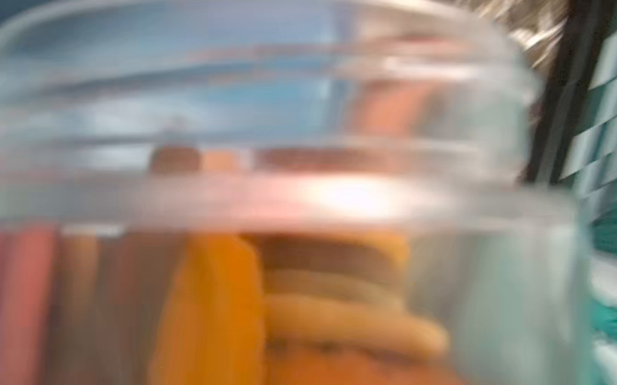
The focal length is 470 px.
Judging by eye, the surface at (582, 167) is 39.5 cm from the camera.
Measured in 3D, the distance from the surface at (611, 372) to the surface at (582, 167) is 36.0 cm.
The surface at (459, 13) lies at roughly 26.4 cm from the camera.
Between the surface at (610, 44) and the surface at (611, 372), the one that lies farther from the camera is the surface at (611, 372).
Between the surface at (459, 13) and the surface at (552, 88), the distance is 12.1 cm.
